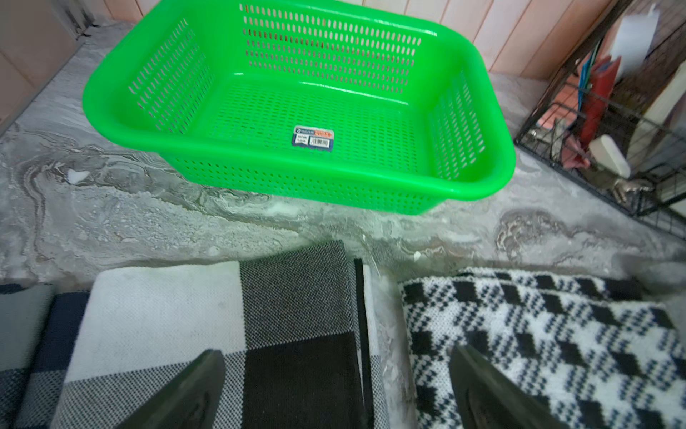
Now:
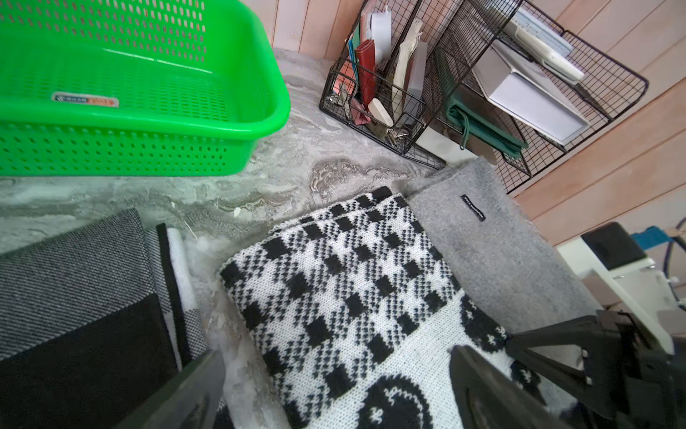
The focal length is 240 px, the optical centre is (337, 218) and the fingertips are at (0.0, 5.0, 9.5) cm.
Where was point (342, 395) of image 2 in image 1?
out of view
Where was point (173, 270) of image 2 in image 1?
[365, 310]
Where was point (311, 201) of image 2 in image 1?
[496, 260]
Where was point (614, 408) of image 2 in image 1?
out of view
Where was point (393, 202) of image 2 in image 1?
[646, 313]
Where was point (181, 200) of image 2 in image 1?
[370, 233]
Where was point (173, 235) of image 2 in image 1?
[366, 272]
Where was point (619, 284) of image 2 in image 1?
out of view
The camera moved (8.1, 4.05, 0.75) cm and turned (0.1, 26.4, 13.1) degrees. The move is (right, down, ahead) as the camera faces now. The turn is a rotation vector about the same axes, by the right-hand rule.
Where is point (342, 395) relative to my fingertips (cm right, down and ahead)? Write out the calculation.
In image 1: out of view, so can't triangulate
Depth by eye ≈ 17.5 cm
Right of the camera ≈ 0.4 cm
Down from the camera ≈ 12.1 cm
Offset = (right, down, depth) − fingertips = (0.4, 12.1, 17.5) − (0.0, 5.0, 9.5) = (0.4, 7.1, 8.0) cm
If I closed now, would that point be between the fingertips? no
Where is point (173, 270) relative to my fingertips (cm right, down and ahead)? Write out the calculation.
In image 1: (365, 310)
Lens distortion: small
With the camera's turn undone = (365, 310) rotated by (-0.1, -26.4, -13.1) degrees = (274, 318)
Disparity in x = 274 − 173 = 101 px
Pixels from centre = 274 − 337 = -63 px
Depth = (focal length × move right − pixels from centre × move ahead) / disparity = (240 × 8.1 − (-63) × 0.75) / 101 = (1944 − (-47.25)) / 101 = 1991.25 / 101 = 19.7 cm
Right of the camera ≈ -13.4 cm
Down from the camera ≈ 4.0 cm
Offset = (right, down, depth) − fingertips = (-13.4, 4.0, 19.7) − (0.0, 5.0, 9.5) = (-13.4, -1.0, 10.2) cm
If I closed now, would that point be between the fingertips? no
